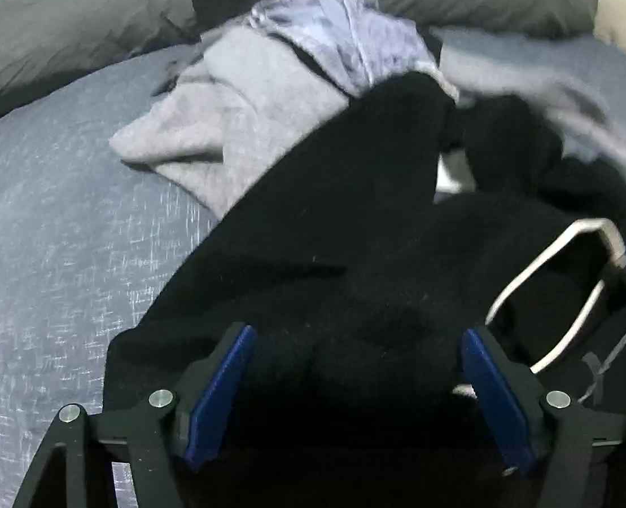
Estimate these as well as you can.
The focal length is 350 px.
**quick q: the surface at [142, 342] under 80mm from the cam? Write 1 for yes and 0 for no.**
0

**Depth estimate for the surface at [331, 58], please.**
Approximately 270mm

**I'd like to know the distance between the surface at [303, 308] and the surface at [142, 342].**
Approximately 84mm

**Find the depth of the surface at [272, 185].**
Approximately 220mm

